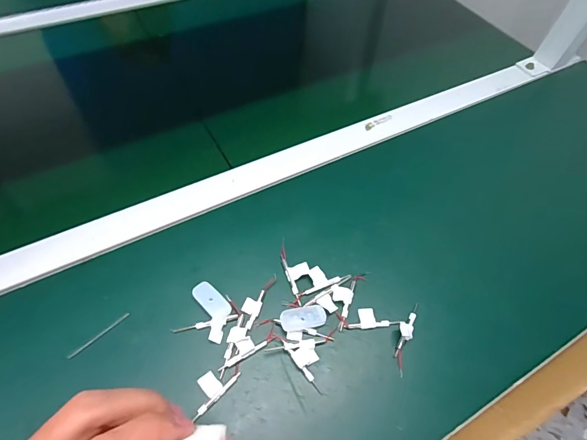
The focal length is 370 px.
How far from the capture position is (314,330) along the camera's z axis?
350mm

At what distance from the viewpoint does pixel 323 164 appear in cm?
46.2

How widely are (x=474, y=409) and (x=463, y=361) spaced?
0.132 ft

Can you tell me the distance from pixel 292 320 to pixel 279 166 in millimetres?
192

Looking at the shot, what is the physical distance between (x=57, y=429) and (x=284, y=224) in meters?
0.279

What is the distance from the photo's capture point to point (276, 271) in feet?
1.244

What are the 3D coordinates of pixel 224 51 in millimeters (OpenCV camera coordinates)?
(-167, -408, 906)

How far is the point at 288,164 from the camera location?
0.458 metres

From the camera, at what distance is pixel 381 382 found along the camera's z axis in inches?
13.32

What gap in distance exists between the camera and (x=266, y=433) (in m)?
0.303

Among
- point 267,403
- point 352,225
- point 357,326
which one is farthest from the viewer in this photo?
point 352,225

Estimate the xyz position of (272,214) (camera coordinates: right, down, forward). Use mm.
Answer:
(-23, -7, 417)

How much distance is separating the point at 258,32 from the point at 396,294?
0.756 m

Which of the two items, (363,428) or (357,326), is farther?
(357,326)

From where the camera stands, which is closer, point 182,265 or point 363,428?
point 363,428

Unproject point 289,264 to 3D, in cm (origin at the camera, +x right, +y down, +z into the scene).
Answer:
(-0.4, 4.6, 38.2)

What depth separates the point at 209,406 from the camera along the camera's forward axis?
308 millimetres

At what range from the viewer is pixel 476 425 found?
0.332 m

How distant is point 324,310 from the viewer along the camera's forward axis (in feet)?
1.171

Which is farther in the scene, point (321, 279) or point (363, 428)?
point (321, 279)

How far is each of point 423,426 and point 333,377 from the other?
86 mm

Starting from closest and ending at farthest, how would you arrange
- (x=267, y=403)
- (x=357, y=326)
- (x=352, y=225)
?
(x=267, y=403) → (x=357, y=326) → (x=352, y=225)

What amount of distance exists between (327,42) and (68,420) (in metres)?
0.968
